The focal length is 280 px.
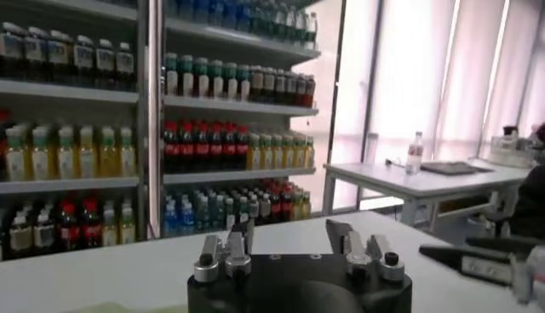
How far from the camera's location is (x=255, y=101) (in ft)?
4.882

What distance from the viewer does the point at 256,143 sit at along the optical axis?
4.815 feet

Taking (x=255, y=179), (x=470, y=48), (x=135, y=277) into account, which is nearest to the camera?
(x=135, y=277)

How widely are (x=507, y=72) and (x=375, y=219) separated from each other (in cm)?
415.9

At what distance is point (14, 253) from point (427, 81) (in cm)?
332.5

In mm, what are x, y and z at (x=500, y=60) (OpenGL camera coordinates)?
(2822, 1234, -3466)

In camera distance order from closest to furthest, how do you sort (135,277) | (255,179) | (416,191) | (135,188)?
(135,277) < (416,191) < (135,188) < (255,179)

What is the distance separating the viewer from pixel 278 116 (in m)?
1.857

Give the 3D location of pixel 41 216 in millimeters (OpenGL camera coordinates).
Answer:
(-892, -218, -1055)

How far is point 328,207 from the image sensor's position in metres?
1.515

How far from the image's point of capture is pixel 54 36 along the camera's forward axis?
1014 mm

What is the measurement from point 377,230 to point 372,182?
21.91 inches

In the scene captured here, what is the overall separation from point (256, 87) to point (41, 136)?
93.0cm

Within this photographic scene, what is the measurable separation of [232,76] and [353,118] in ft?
4.602

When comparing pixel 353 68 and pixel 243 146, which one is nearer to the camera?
pixel 243 146

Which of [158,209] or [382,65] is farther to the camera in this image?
[382,65]

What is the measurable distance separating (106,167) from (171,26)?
660mm

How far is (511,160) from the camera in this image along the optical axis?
2.009 m

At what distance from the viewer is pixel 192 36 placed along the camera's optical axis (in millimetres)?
1337

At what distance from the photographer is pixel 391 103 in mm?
2647

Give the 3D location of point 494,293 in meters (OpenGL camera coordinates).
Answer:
(0.367, -0.224, -0.463)

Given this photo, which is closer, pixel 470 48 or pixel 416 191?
pixel 416 191

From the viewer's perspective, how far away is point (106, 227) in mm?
1156
